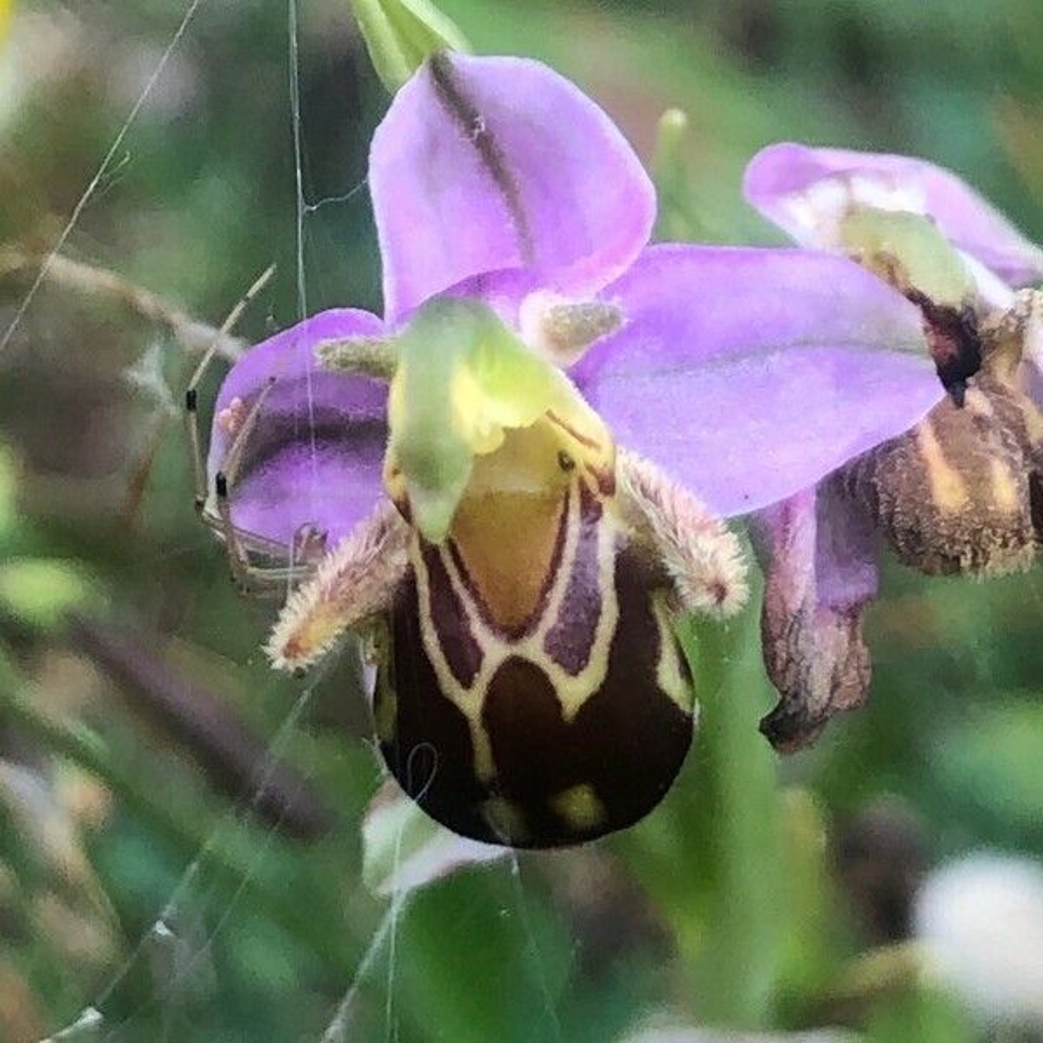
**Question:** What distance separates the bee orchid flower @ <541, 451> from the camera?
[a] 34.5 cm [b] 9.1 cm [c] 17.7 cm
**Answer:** [b] 9.1 cm

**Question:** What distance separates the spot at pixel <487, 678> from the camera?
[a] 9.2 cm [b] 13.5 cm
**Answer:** [a] 9.2 cm

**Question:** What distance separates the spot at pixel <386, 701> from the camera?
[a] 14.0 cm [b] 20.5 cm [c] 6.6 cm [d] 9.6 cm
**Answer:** [d] 9.6 cm

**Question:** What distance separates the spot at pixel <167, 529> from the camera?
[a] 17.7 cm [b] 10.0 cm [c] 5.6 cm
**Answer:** [b] 10.0 cm

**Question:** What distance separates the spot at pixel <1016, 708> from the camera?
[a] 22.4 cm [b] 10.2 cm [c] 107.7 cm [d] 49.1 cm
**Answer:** [b] 10.2 cm

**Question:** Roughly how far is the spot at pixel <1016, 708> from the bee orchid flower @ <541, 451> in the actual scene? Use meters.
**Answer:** 0.023 m

